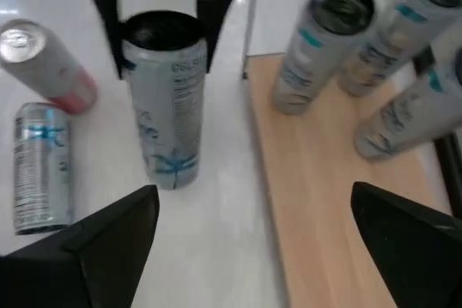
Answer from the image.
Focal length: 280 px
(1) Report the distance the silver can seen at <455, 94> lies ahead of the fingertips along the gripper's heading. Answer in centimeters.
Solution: Approximately 11.7cm.
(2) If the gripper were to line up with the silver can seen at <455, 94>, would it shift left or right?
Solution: From what I can see, right.
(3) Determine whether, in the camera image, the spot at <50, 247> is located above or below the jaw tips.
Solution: The spot at <50, 247> appears below the jaw tips in the camera image.
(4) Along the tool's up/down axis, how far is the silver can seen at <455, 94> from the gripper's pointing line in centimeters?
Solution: Just 2.4cm up.
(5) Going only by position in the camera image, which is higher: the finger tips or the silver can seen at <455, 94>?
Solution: In the camera image, the silver can seen at <455, 94> appears higher than the finger tips.
